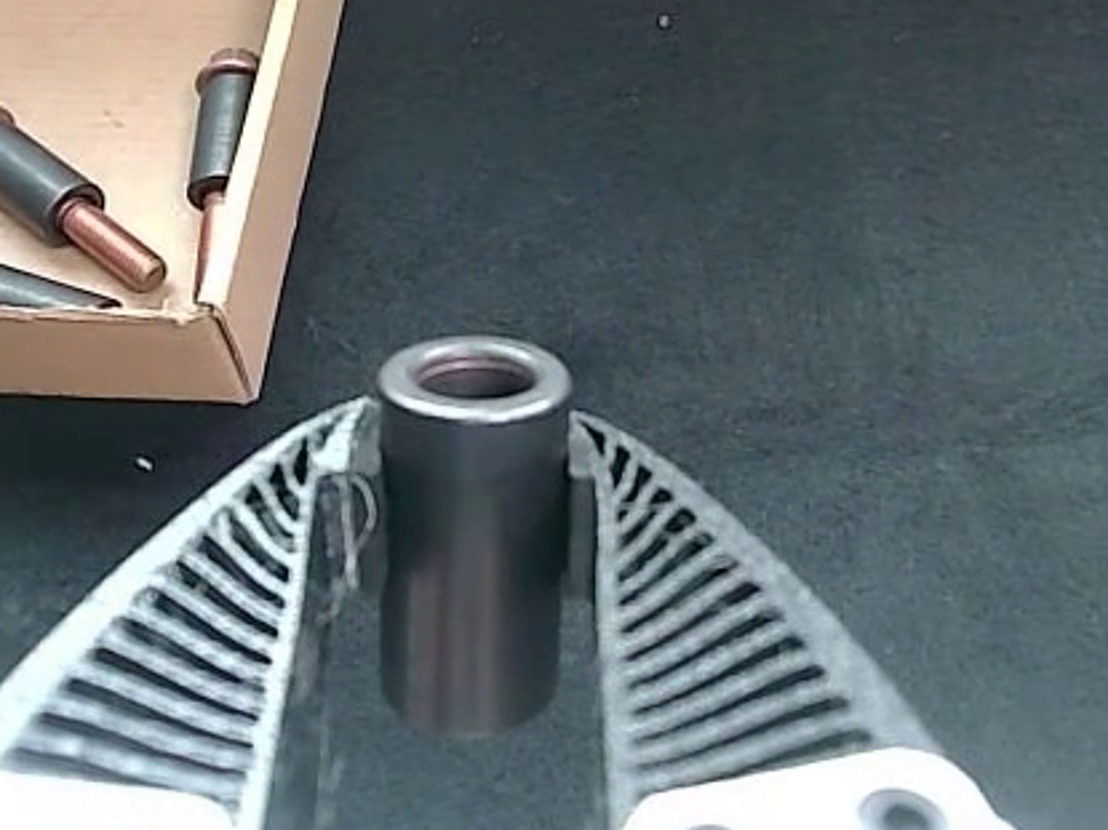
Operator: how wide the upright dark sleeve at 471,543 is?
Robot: 1.9cm
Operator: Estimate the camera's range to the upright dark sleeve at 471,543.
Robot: 12.0cm
